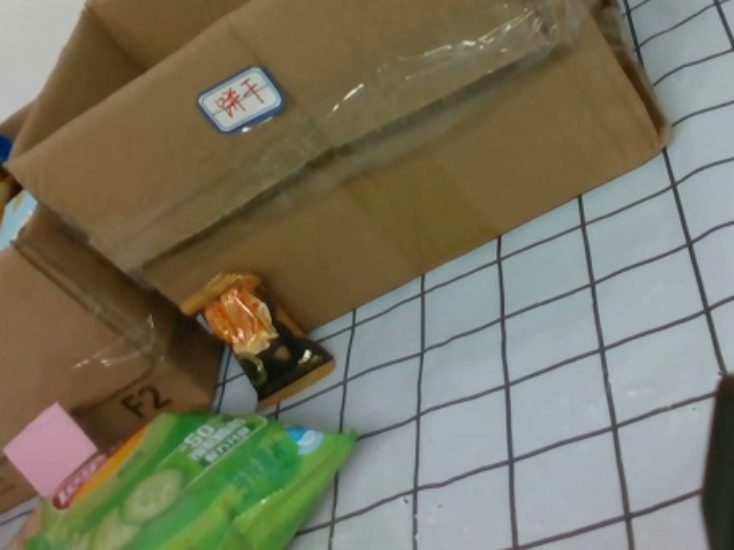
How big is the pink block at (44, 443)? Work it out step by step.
Physical size ≈ 3.6 cm
Endpoints: (28, 425), (72, 473)
Apparent size = √((72 − 28)² + (473 − 425)²) = 65 px
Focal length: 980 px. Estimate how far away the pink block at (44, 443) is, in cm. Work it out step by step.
Depth = focal length × physical size / apparent size = 980 × 3.6 / 65 = 54.3 cm
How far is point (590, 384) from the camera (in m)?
0.425
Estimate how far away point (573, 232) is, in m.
0.497
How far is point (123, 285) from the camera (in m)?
0.545
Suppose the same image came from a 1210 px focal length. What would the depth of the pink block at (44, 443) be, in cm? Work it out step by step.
Depth = focal length × physical size / apparent size = 1210 × 3.6 / 65 = 67.0 cm
